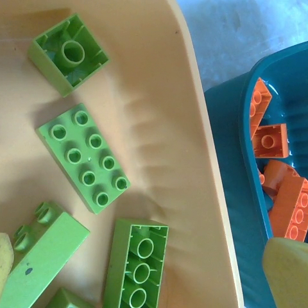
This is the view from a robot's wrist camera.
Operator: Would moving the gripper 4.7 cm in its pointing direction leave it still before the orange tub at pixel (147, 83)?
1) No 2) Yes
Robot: 2) Yes
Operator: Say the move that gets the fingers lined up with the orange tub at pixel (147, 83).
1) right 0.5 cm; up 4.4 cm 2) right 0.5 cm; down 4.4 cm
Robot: 1) right 0.5 cm; up 4.4 cm
